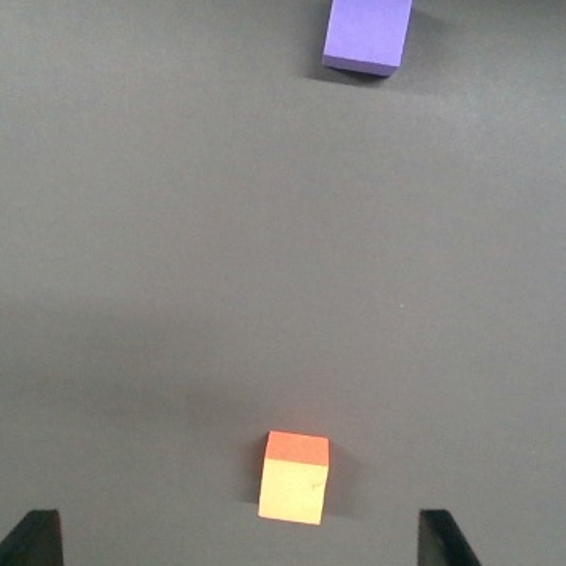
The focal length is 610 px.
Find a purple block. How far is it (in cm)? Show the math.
Pixel: (370, 27)
Opposite edges: (329, 20), (406, 32)
Size in pixels = √((406 − 329)² + (32 − 20)²) = 78 px
Actual size ≈ 6.2 cm
Depth = focal length × actual size / size in pixels = 610 × 6.2 / 78 = 48.5 cm
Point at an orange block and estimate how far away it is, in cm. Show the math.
Pixel: (294, 477)
Opposite edges: (288, 520), (300, 434)
Size in pixels = √((300 − 288)² + (520 − 434)²) = 87 px
Actual size ≈ 8.4 cm
Depth = focal length × actual size / size in pixels = 610 × 8.4 / 87 = 58.9 cm
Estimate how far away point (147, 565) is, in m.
0.677
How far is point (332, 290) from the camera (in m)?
0.588
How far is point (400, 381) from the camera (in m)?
0.604
